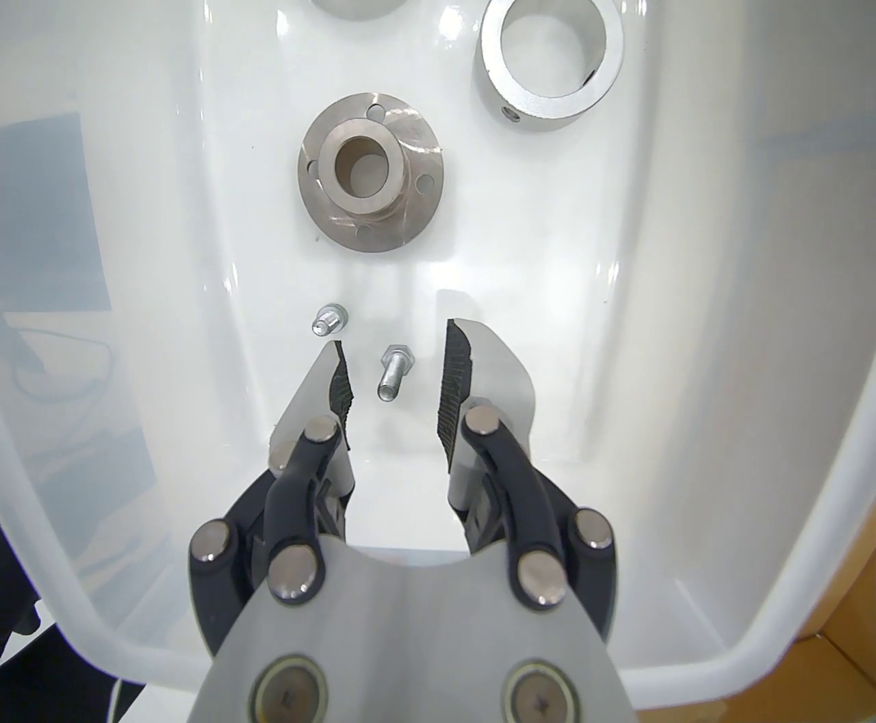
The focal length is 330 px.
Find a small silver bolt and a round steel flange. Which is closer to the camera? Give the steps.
Small silver bolt: at (332, 317), depth ≈ 14.1 cm
Round steel flange: at (366, 127), depth ≈ 10.6 cm
Depths: 10.6 < 14.1
Answer: round steel flange
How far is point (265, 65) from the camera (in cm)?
12.0
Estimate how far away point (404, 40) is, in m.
0.12
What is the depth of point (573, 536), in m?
0.07
